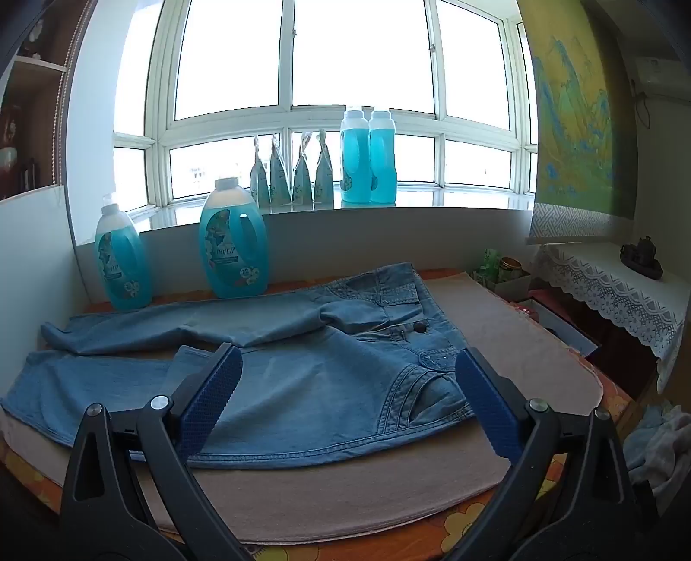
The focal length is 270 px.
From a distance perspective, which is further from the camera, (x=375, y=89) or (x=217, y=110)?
(x=375, y=89)

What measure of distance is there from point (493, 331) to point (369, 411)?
319 millimetres

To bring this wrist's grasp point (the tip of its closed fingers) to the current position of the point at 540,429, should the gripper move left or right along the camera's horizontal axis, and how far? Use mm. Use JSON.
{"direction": "right", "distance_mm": 52}

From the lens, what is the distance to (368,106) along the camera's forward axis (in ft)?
4.165

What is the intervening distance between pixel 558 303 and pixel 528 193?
3.984ft

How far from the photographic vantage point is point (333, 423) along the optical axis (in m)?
0.273

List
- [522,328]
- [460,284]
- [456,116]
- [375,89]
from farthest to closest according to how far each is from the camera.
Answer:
[456,116] → [375,89] → [460,284] → [522,328]

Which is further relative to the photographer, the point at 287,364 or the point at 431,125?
the point at 431,125

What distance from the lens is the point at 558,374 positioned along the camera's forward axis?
315 mm

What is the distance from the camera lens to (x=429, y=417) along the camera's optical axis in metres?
0.254

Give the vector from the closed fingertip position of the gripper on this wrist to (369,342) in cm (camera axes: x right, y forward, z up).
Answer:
(3.5, 27.3, -7.1)

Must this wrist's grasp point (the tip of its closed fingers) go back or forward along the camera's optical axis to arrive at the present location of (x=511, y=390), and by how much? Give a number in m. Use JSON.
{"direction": "back", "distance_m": 0.060}

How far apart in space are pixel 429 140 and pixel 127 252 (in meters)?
1.589

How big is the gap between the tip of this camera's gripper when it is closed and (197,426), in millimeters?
82

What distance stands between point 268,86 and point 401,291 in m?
1.251

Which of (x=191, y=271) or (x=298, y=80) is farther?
(x=298, y=80)

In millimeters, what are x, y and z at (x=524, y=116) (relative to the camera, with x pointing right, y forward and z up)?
(1322, 1389, 1163)

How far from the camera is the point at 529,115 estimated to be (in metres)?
1.380

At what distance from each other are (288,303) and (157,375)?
0.315 metres

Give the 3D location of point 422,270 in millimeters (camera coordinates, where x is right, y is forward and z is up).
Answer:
(228, 778, 7)

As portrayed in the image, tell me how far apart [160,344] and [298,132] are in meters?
1.174

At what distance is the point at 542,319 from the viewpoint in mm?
652

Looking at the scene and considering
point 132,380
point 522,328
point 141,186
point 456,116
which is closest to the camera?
point 132,380

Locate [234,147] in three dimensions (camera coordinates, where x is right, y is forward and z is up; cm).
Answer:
(-58.8, 120.2, 65.8)

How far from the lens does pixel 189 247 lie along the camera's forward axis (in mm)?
607

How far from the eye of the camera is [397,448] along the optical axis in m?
0.248

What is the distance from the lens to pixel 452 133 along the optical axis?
4.541 ft
